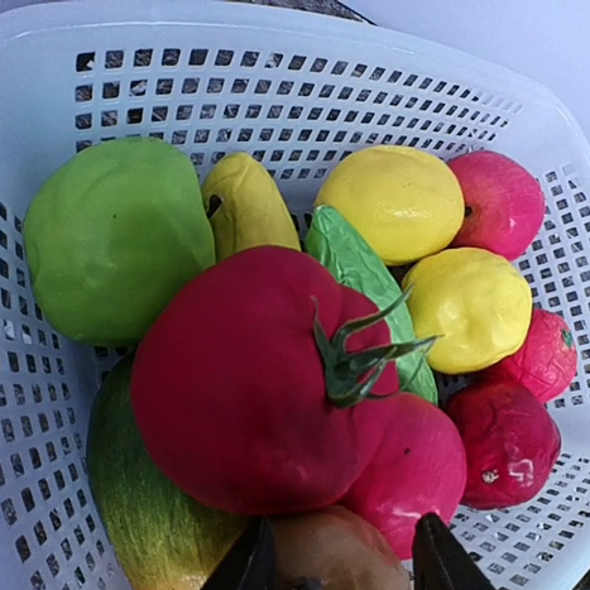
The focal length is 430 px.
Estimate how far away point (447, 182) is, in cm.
21.9
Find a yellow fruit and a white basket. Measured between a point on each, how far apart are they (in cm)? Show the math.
Yellow fruit: pixel (394, 192), depth ≈ 20.7 cm
White basket: pixel (288, 87), depth ≈ 17.0 cm
Gap across the image ≈ 6.2 cm
Depth gap = 20.7 - 17.0 = 3.7 cm
Total distance = √(gap across the image² + depth gap²) = √(6.2² + 3.7²) = 7.2 cm
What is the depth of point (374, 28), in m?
0.162
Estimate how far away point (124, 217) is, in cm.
12.4
